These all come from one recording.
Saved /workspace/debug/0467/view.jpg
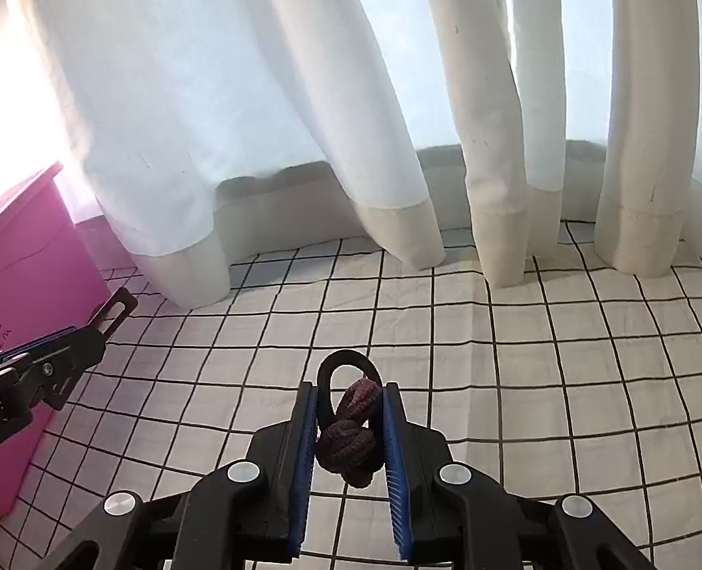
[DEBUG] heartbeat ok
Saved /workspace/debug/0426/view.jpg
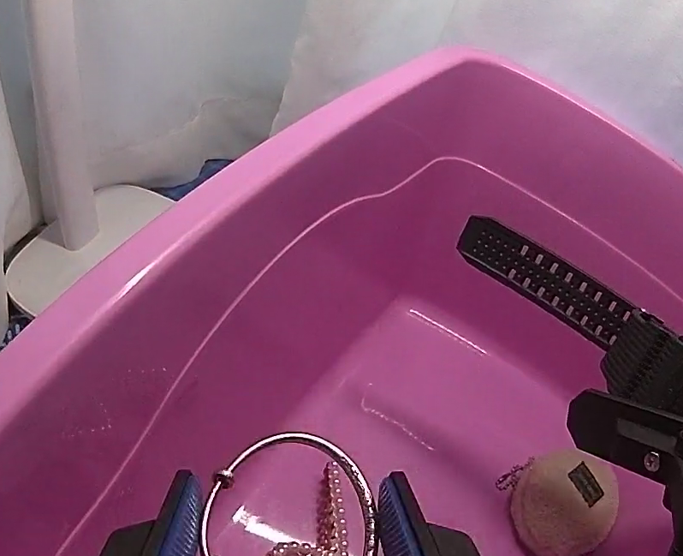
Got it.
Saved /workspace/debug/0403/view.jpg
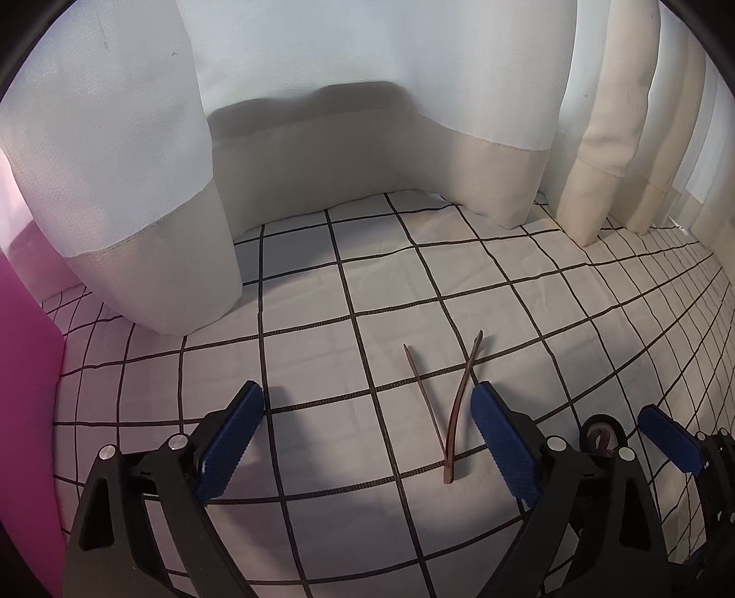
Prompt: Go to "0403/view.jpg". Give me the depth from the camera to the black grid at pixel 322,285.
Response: The black grid at pixel 322,285 lies at roughly 5.7 inches from the camera.

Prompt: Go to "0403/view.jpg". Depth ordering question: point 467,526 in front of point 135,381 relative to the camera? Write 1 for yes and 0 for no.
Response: 1

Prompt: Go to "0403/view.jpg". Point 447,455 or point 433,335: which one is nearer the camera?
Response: The nearer to the camera, of point 447,455 and point 433,335, is point 447,455.

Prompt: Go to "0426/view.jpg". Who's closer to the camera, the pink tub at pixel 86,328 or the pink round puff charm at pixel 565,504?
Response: Of the pink tub at pixel 86,328 and the pink round puff charm at pixel 565,504, the shallower in depth is the pink tub.

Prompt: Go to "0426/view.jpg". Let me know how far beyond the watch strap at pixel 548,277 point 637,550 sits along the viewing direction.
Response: Along the viewing axis, point 637,550 lies beyond the watch strap at pixel 548,277 by 1.4 inches.

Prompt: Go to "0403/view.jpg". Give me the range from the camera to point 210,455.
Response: Seen from the camera, point 210,455 lies at a depth of 2.4 inches.

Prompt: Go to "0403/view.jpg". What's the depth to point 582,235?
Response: Point 582,235 is at a depth of 6.9 inches.

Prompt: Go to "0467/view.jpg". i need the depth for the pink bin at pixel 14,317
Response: From the lens, the pink bin at pixel 14,317 is about 10.6 inches away.

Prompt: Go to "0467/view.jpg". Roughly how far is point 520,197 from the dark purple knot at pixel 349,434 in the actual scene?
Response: The straight-line distance between point 520,197 and the dark purple knot at pixel 349,434 is 9.0 inches.

